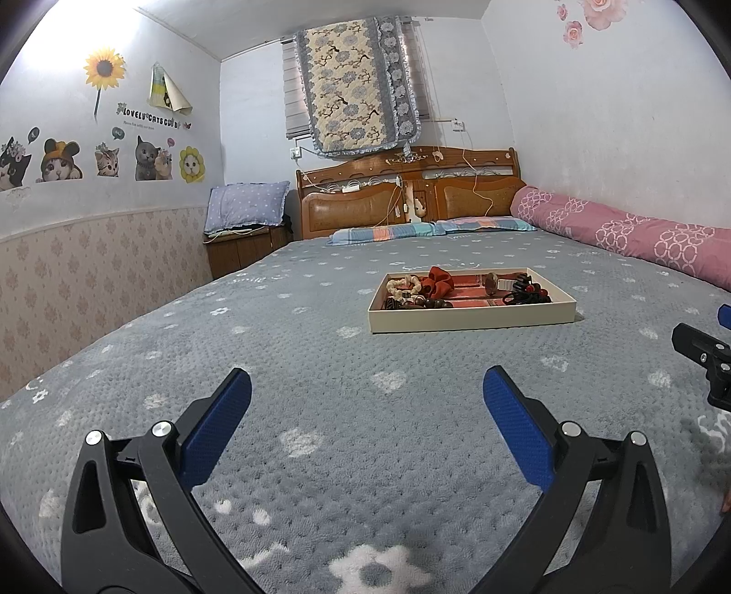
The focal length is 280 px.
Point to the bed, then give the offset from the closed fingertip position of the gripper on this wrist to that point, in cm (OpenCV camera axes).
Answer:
(320, 366), offset (-5.6, 5.8, 20.8)

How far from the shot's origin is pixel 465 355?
0.32 m

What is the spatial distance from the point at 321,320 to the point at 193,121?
2.25m

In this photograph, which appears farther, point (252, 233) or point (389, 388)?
point (252, 233)

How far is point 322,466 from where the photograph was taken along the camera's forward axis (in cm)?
18.4

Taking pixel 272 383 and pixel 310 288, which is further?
pixel 310 288

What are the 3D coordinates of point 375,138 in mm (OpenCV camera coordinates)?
(76, -1159, 1923)

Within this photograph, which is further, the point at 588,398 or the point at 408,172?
the point at 408,172

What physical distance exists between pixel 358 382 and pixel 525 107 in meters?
2.25

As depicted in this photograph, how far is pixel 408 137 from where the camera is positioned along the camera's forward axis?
5.935ft

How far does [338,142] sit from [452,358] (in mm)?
2039

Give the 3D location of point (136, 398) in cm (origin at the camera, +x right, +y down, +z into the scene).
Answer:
(-28.6, 13.4, 24.6)

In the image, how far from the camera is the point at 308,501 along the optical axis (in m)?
0.15

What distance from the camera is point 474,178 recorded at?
1.92 meters

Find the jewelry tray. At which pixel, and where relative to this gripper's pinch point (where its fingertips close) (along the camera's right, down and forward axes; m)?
(471, 315), offset (0.149, 0.000, 0.250)

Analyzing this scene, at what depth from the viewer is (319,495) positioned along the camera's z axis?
0.508 feet

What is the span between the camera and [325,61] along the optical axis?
5.768 ft

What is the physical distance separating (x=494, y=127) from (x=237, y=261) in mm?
2290

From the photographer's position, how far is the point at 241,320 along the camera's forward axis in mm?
523
